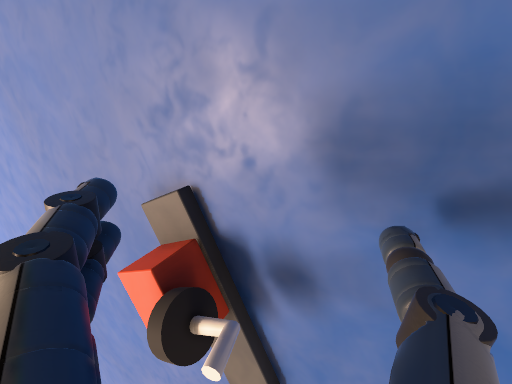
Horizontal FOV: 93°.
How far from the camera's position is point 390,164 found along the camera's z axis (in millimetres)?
154

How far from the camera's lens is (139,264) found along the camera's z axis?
0.764 ft

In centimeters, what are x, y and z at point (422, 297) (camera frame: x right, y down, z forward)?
(5.2, 3.3, 7.6)

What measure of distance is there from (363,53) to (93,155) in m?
0.33

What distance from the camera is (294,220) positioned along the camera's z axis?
0.665ft

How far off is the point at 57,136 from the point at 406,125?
0.43 m

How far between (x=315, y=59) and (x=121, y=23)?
0.19 metres

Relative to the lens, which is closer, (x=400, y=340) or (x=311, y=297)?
(x=400, y=340)

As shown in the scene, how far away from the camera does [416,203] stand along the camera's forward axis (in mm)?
154

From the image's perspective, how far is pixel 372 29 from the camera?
13.5cm

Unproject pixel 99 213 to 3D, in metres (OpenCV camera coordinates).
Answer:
(-0.065, 0.009, 0.101)

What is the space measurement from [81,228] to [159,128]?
0.612ft

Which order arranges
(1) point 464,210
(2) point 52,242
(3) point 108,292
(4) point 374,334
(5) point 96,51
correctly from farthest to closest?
(3) point 108,292
(5) point 96,51
(4) point 374,334
(1) point 464,210
(2) point 52,242

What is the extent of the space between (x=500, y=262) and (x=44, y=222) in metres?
0.22

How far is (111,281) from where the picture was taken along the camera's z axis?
0.44 meters

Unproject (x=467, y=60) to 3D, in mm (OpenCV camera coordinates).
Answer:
(105, -65, 121)

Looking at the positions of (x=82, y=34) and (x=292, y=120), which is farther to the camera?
(x=82, y=34)

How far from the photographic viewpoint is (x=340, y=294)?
0.20 metres

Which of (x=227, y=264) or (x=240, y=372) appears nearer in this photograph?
(x=227, y=264)

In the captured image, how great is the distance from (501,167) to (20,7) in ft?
1.60

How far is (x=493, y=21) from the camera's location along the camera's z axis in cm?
11.3

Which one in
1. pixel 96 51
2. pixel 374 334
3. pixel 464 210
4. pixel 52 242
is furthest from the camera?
pixel 96 51

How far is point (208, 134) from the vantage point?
21.7 centimetres
